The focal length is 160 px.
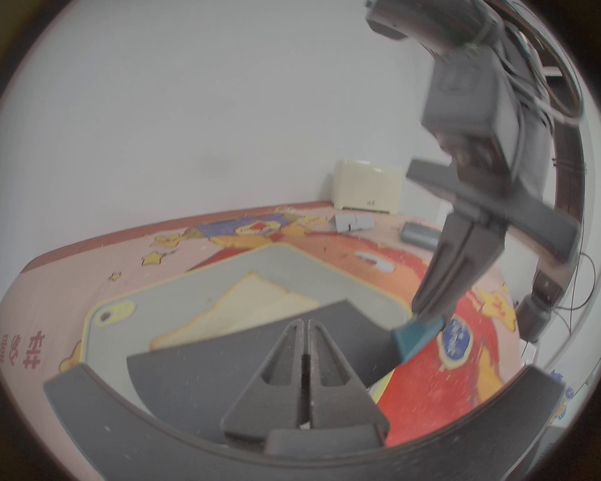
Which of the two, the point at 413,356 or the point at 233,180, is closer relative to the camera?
the point at 413,356

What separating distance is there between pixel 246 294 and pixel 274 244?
12.6 cm

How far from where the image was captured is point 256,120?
0.39m

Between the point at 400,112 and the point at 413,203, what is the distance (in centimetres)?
65.3

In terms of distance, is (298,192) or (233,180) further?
(298,192)

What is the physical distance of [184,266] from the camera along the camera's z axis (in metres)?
0.17

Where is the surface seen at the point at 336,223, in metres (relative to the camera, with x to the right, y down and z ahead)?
(0.070, -0.033, 0.318)

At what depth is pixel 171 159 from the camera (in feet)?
0.98

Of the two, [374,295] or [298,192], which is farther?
[298,192]

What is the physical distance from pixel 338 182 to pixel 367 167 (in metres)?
0.10

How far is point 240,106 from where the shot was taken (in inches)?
13.57

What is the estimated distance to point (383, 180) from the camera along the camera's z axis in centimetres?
47.0

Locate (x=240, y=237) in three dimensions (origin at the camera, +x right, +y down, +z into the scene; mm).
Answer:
(-102, -5, 268)

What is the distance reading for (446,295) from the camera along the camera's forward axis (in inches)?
3.03

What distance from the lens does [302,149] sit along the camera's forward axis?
504mm

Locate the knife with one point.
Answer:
(207, 369)

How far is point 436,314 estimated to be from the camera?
8.1 cm

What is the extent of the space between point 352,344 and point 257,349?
0.184 feet
